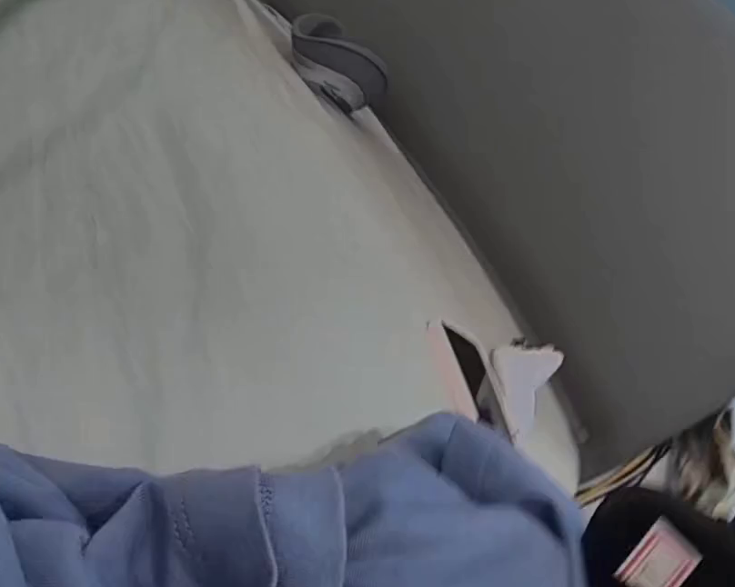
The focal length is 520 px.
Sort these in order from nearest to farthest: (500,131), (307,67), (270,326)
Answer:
(270,326), (307,67), (500,131)

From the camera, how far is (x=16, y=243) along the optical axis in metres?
0.140

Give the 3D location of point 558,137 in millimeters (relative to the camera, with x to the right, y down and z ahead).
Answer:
(250, -197, 634)

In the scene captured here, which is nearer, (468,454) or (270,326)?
(468,454)

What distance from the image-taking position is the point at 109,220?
0.184 meters

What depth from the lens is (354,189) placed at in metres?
0.449

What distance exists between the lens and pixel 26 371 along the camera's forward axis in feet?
0.386

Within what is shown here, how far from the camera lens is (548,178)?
642mm

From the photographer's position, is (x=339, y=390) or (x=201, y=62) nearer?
(x=339, y=390)

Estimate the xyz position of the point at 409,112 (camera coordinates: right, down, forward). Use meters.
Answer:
(0.072, -0.256, 0.731)

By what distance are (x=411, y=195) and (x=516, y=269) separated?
16.6cm

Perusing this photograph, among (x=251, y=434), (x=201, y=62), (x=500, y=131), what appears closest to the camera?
(x=251, y=434)

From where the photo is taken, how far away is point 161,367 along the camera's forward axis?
160 millimetres

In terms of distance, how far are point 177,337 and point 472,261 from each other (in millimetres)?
525

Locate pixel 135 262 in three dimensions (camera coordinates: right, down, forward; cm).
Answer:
(-8.5, -1.4, 18.1)

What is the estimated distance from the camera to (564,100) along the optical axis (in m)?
0.628

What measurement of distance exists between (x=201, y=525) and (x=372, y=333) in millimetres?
214

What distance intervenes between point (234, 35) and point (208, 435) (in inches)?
19.64

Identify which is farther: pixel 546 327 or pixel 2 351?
pixel 546 327

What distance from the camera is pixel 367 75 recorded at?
0.601m

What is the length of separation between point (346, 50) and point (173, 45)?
0.856 feet

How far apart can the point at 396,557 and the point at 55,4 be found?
372 mm

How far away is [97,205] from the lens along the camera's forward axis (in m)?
0.183
